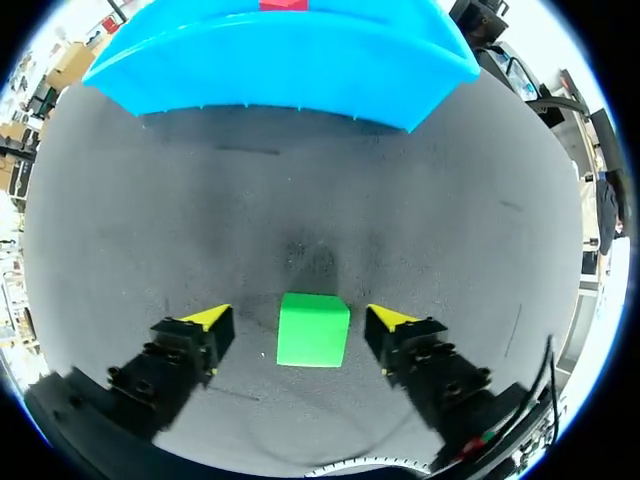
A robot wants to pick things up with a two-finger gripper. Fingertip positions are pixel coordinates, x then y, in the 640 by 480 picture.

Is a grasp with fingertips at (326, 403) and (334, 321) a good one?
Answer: No

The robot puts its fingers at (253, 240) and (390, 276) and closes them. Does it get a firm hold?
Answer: No

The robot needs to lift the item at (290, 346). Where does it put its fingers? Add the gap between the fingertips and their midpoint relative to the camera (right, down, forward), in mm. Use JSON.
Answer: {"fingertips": [[261, 317], [360, 323]], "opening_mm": 50, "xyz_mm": [2, 44, 99]}

